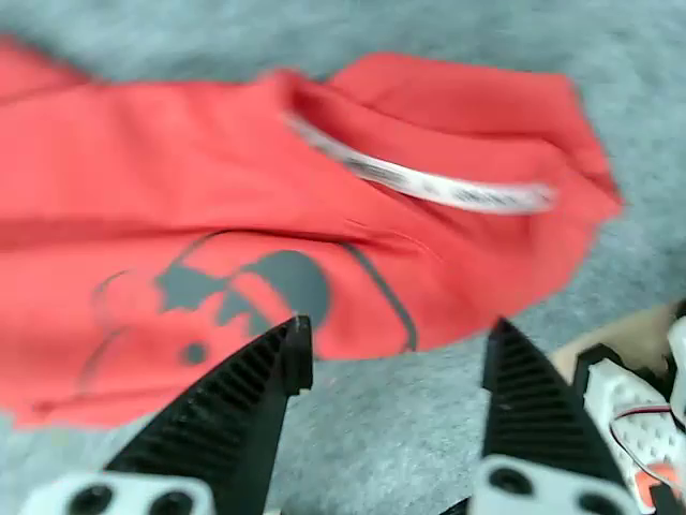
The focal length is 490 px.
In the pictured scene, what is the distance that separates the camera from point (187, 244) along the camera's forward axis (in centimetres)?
23.7

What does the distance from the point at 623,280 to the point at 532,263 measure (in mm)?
53

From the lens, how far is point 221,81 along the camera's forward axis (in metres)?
0.232

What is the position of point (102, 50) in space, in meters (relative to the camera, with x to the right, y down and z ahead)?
(-0.106, -0.094, 0.229)

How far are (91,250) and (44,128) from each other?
60mm

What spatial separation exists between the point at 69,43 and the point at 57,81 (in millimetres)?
18

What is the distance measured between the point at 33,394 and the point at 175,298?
0.295 ft

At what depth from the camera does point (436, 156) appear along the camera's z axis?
0.227 metres

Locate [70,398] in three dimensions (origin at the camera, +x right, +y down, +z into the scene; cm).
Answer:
(-13.3, 7.5, 25.2)

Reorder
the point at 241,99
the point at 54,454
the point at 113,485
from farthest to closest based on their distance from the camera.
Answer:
the point at 54,454
the point at 241,99
the point at 113,485

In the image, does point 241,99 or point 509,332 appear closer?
point 509,332

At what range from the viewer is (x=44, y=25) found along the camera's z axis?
0.740ft

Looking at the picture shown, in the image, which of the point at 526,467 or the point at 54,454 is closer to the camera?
the point at 526,467

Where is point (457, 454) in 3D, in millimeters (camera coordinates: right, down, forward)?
(69, 110, 267)

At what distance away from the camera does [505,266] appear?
23.6cm

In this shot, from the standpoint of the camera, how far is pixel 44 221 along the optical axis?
0.238 m

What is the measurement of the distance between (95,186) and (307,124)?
0.105 meters

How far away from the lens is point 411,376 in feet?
0.839

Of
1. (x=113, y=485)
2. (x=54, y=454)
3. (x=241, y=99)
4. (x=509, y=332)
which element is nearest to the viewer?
(x=113, y=485)

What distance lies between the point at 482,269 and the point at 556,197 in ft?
0.157

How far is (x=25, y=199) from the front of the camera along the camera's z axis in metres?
0.234

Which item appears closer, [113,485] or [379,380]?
[113,485]

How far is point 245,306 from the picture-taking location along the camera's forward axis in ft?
0.790
